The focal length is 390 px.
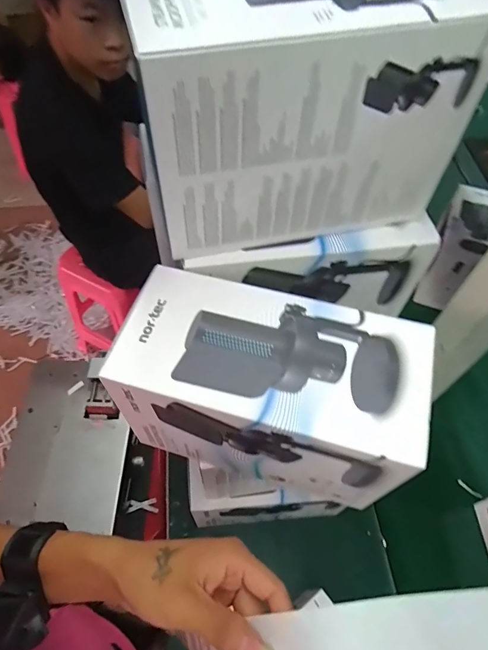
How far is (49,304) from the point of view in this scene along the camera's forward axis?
1.827m

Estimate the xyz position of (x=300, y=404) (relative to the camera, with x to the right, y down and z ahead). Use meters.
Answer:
(0.039, 0.057, 0.271)

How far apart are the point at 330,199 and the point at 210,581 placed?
11.89 inches

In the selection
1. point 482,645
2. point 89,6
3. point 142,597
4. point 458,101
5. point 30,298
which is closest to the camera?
point 482,645

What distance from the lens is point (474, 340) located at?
349 millimetres

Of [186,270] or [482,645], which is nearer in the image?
[482,645]

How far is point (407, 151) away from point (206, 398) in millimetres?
238

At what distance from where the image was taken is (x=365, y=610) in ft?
0.692

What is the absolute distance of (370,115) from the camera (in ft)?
0.955

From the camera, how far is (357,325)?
310mm

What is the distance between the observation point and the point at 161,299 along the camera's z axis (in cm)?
32.4

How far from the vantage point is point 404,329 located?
0.310 meters

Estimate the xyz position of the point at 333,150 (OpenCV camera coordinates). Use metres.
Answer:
(0.063, -0.122, 0.306)

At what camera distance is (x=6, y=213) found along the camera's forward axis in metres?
2.118

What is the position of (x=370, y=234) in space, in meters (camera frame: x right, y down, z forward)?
(0.112, -0.077, 0.371)

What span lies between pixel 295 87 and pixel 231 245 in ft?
0.403

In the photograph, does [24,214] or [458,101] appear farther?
[24,214]

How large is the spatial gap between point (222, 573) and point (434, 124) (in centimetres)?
34.9

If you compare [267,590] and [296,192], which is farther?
[296,192]

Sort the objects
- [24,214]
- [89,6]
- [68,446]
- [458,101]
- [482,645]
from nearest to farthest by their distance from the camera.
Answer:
1. [482,645]
2. [458,101]
3. [68,446]
4. [89,6]
5. [24,214]

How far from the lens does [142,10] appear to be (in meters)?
0.259

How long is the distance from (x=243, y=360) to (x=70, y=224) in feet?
3.708

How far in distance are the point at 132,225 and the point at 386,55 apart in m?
1.119
